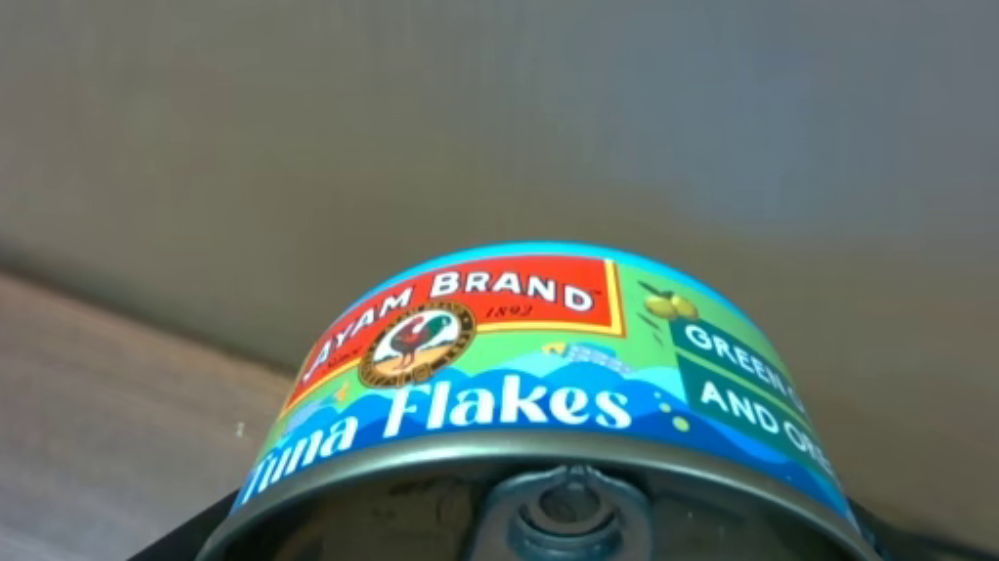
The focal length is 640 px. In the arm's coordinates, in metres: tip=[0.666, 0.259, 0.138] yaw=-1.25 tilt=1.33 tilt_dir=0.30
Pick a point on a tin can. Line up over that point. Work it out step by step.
Tin can: pixel (542, 464)
Spot straight below the gripper: (537, 506)
Error right in the picture ≈ -0.003 m
Error up in the picture ≈ -0.021 m (measured parallel to the ground, though from here the point appears above the landing spot)
Picture right, in the arm's axes = (cos(yaw), sin(yaw)) = (cos(-1.25), sin(-1.25)) = (0.315, -0.949)
Picture up, in the arm's axes = (-sin(yaw), cos(yaw)) = (0.949, 0.315)
Move = error right · picture right + error up · picture up = -0.003 · (0.315, -0.949) + (-0.021) · (0.949, 0.315) = (-0.021, -0.004) m
New position = tip + move = (0.666, 0.259) + (-0.021, -0.004) = (0.645, 0.255) m
Length of the move = √((-0.021)² + (-0.004)²) = 0.021 m
Lined up before moving (within 0.02 m)? 0.021 ≥ 0.02, so no
